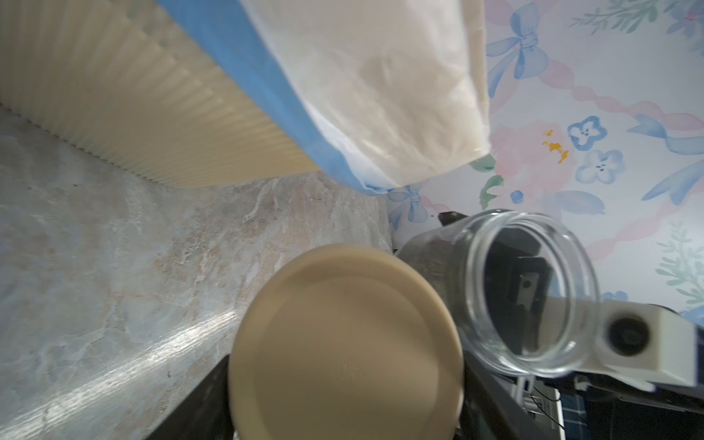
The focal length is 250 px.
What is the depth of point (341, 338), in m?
0.08
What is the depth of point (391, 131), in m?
0.10
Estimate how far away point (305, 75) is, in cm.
7.7
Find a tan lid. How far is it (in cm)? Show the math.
Location: (345, 359)
Endpoints: (234, 342), (459, 342)
Size in pixels = 459 − 234 = 225 px
True size ≈ 7.3 cm
Distance from the camera = focal length × true size ÷ size in pixels = 250 × 7.3 ÷ 225 = 8.1 cm
